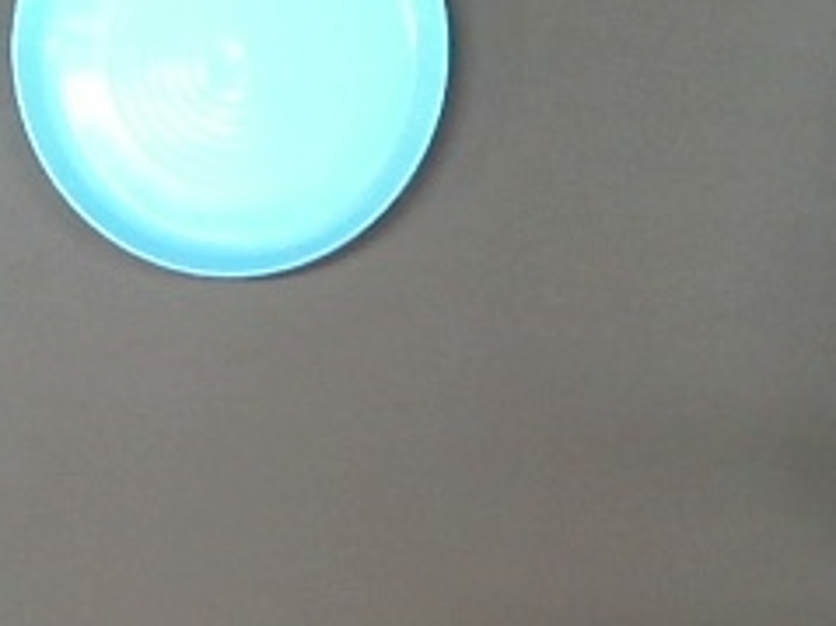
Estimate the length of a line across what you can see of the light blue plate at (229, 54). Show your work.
Physical span ≈ 18.6 cm
Edge pixels: (12, 48), (445, 48)
Span in pixels = 445 - 12 = 433 px
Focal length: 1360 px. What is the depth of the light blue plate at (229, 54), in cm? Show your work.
Depth = focal length * physical span / span in pixels = 1360 * 18.6 / 433 = 58.4 cm
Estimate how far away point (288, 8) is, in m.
0.578
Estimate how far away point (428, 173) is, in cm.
59.6
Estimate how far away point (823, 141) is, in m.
0.584
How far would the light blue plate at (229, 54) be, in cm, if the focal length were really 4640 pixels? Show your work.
Depth = focal length * physical span / span in pixels = 4640 * 18.6 / 433 = 199.3 cm
